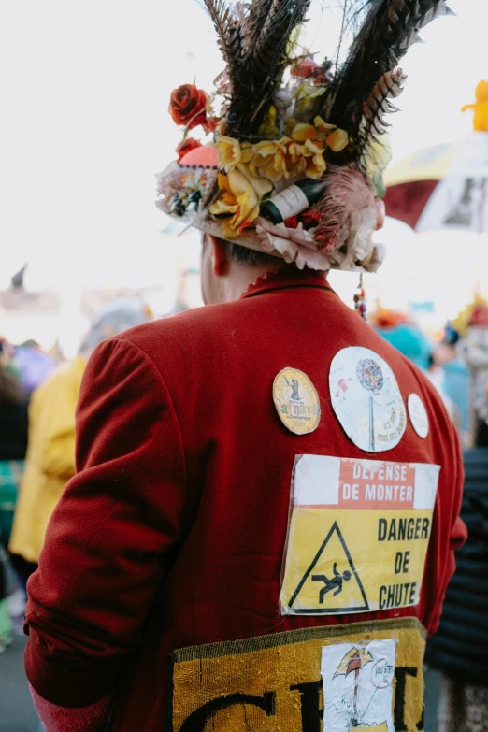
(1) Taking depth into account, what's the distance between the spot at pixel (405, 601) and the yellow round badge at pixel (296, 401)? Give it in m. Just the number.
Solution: 0.29
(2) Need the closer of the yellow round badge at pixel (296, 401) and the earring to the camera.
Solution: yellow round badge
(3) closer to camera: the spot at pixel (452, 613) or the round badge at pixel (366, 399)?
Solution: round badge at pixel (366, 399)
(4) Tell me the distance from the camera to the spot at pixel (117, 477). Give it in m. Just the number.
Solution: 1.13
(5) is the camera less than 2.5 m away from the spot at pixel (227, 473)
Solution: yes
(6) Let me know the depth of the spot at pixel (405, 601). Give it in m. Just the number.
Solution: 1.29
